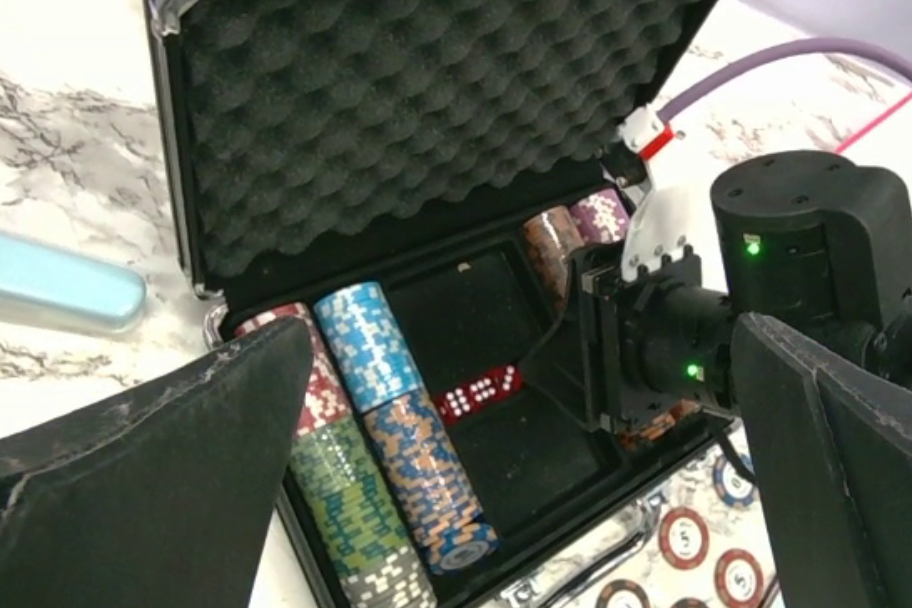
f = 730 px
[INFO] fingertip advance needed to reach the briefcase: 19 centimetres
[INFO] the briefcase left or right of hand: Left
